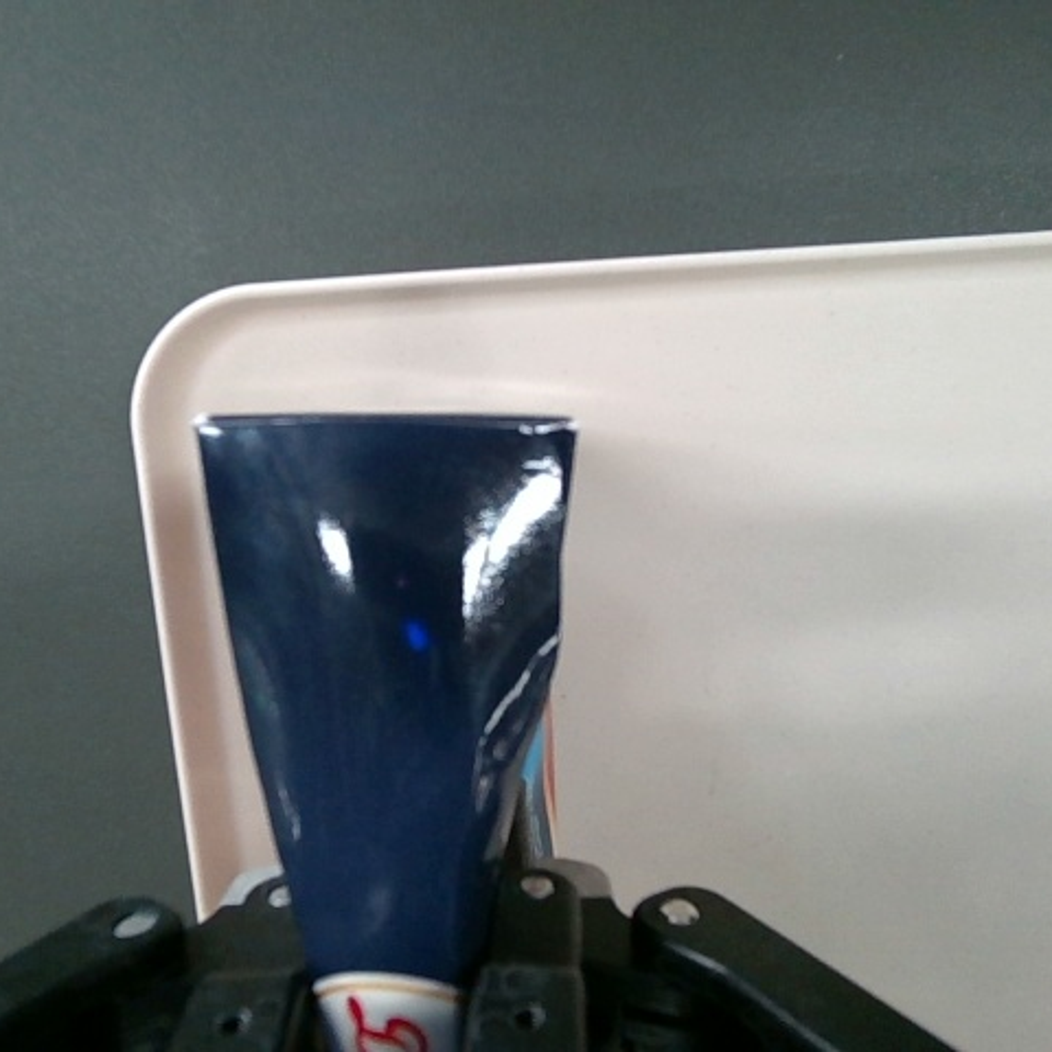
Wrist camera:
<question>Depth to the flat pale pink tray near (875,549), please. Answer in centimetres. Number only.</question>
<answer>22.1</answer>
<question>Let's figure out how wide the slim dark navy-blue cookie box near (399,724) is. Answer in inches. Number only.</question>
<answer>1.4</answer>
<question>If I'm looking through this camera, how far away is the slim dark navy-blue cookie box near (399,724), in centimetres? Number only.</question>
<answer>9.4</answer>
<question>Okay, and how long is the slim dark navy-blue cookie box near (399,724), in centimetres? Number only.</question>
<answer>6.1</answer>
